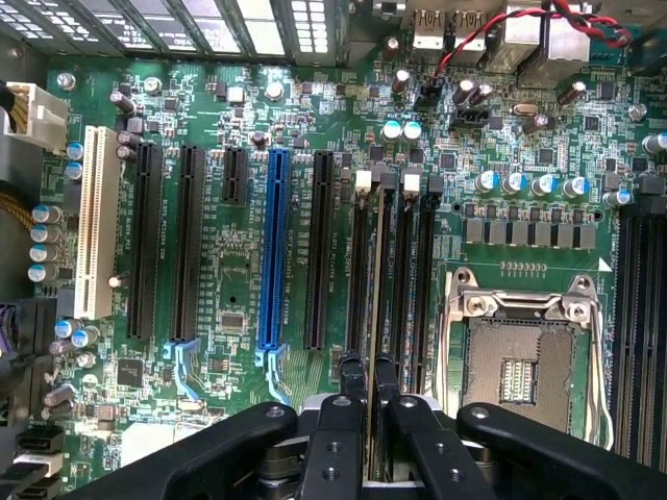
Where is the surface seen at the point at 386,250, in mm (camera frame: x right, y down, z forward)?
(25, -2, 189)

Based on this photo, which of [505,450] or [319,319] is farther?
[319,319]

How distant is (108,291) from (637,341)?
0.24 metres

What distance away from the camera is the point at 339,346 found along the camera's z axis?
19.2 centimetres

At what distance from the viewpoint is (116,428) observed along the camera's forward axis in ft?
0.64

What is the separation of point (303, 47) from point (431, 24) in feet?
0.18

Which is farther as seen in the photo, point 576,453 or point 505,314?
point 505,314

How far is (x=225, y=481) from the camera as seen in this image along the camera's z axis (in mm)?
88

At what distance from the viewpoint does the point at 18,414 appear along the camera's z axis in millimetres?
176

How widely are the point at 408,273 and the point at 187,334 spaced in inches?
4.10

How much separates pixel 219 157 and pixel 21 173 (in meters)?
0.09

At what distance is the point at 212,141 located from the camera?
0.635 feet

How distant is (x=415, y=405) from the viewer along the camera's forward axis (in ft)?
0.36

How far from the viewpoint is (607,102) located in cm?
19.1

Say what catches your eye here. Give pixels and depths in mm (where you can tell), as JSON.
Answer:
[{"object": "ram", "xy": [374, 271]}, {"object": "open processor socket", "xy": [521, 354], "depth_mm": 189}, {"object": "green motherboard", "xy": [240, 271], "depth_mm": 193}]

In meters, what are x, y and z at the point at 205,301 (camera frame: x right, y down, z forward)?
(-0.060, 0.022, 0.194)

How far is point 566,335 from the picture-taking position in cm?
18.8

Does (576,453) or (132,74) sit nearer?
(576,453)
